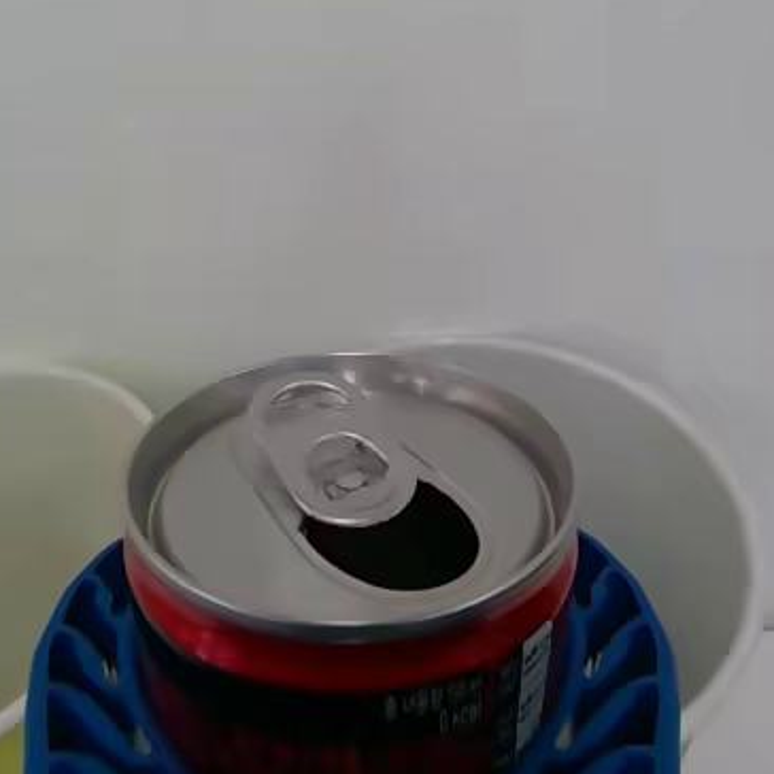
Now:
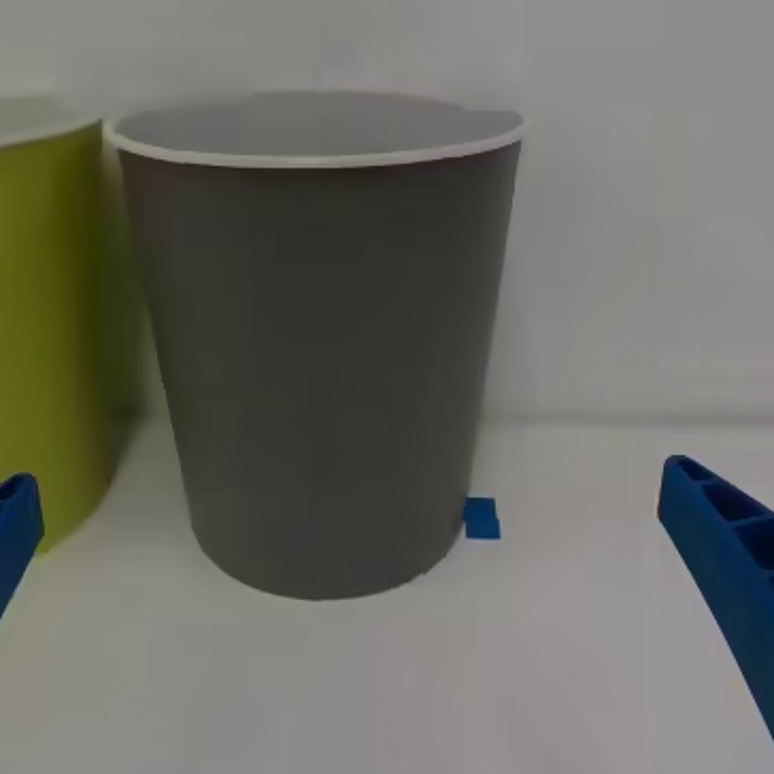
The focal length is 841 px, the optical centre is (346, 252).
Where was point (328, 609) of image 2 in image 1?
out of view
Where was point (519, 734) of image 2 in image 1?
out of view
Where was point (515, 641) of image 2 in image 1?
out of view
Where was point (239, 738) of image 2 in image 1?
out of view
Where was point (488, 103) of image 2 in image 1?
[636, 347]
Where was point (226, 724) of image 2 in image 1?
out of view
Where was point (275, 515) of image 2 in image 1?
out of view
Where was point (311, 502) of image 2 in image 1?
out of view
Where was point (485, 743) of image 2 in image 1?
out of view
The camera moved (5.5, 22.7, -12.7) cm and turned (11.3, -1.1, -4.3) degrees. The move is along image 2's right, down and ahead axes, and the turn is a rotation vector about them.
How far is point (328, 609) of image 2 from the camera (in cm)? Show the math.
Match in image 1: out of view, so can't triangulate
Depth by eye: about 41.0 cm
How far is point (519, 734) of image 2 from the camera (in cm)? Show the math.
Match in image 1: out of view, so can't triangulate
Depth by eye: about 33.8 cm
